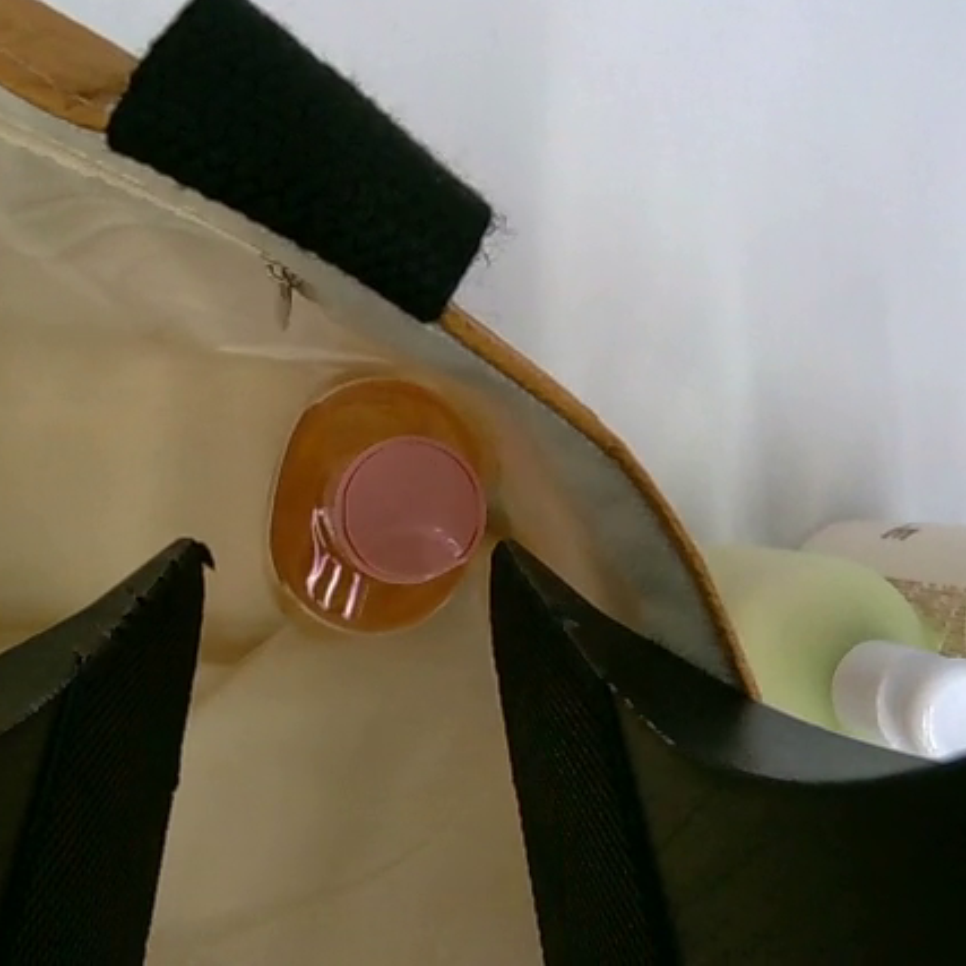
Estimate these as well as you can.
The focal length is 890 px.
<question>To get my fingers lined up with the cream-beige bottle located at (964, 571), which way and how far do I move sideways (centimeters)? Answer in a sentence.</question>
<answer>The sideways correction needed to align the end effector with the cream-beige bottle located at (964, 571) is 21.3 centimeters to the right.</answer>
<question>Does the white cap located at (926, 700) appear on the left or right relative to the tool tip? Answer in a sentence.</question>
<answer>In this image, the white cap located at (926, 700) sits on the gripper's right.</answer>
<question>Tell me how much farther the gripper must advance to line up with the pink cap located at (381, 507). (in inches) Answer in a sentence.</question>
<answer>Along where the gripper points, the separation between its tips and the pink cap located at (381, 507) is 0.9 inches.</answer>
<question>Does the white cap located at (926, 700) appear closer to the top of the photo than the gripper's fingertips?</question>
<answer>No.</answer>
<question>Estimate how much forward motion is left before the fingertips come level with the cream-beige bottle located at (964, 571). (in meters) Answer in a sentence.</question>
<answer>The cream-beige bottle located at (964, 571) lies ahead of the gripper tips, along the gripper axis, by 0.077 meters.</answer>
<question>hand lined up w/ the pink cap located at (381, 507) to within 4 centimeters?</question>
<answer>yes</answer>
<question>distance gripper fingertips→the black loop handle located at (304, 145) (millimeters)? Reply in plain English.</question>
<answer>Straight-line range from the fingertips to the black loop handle located at (304, 145): 83 millimeters.</answer>
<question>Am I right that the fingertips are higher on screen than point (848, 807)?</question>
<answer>Yes.</answer>
